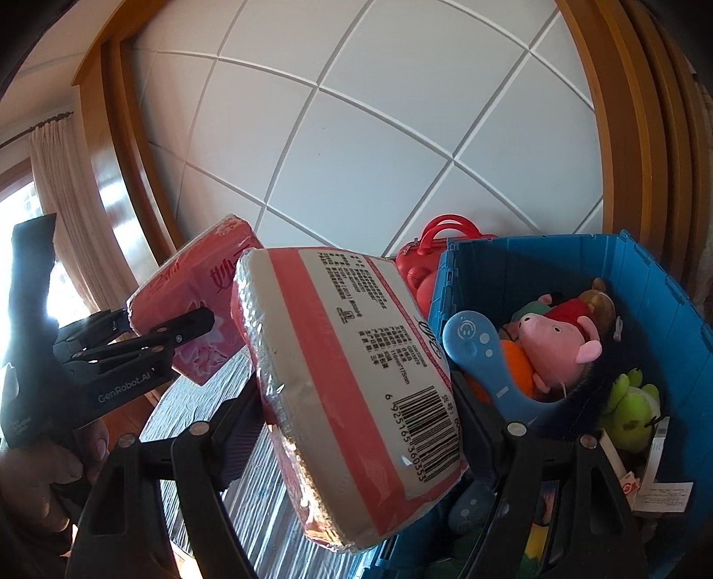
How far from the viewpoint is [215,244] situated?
17.5 cm

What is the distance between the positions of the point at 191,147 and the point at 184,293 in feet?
3.231

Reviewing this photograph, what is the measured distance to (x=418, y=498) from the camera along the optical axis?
0.073 m

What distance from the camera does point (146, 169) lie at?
0.756 meters

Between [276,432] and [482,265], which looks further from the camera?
[482,265]

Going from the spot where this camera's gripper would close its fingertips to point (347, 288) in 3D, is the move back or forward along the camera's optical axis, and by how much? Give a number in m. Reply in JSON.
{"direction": "back", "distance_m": 0.020}

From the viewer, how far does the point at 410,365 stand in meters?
0.096

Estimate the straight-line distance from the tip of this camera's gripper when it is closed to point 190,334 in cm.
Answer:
12.0

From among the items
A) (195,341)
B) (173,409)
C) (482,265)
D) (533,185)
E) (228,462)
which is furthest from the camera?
(173,409)

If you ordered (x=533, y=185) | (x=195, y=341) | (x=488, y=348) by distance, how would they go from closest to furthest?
(x=195, y=341)
(x=488, y=348)
(x=533, y=185)

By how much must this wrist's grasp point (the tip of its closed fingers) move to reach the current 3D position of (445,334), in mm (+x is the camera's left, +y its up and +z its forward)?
(-86, 4, 128)

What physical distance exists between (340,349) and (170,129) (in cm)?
121.5

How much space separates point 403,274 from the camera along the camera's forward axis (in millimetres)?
680

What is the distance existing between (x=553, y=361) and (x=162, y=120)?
4.586 feet

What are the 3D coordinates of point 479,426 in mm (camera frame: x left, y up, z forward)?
(-41, -41, 78)

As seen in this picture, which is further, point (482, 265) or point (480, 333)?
point (482, 265)

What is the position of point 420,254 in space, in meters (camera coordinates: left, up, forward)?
(-0.158, 0.116, 0.660)

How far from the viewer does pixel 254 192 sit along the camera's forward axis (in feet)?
2.735

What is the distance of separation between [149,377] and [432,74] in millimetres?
797

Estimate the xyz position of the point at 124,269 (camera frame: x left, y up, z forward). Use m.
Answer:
(1.597, 0.226, 1.374)

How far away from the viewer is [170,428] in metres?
0.676

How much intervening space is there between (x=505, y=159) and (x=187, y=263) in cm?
74.8

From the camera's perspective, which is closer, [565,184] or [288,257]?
[288,257]

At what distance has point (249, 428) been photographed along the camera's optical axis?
0.083 meters

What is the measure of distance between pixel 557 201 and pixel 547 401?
61.7cm

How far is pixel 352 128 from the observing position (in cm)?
64.7

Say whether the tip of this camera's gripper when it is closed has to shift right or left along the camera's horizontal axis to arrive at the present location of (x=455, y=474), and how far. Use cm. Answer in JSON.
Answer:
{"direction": "right", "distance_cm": 3.7}
